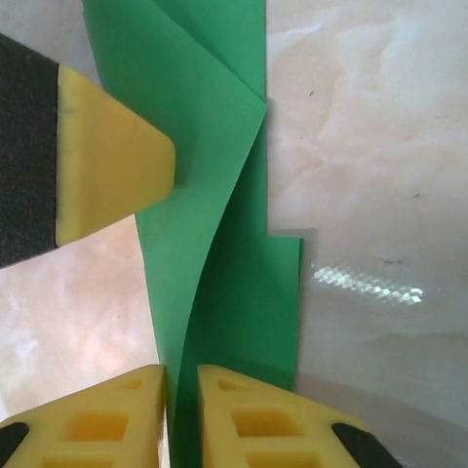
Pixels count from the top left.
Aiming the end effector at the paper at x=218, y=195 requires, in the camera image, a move up.
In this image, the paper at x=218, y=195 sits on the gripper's right.
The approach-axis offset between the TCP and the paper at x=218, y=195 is 3.0cm.
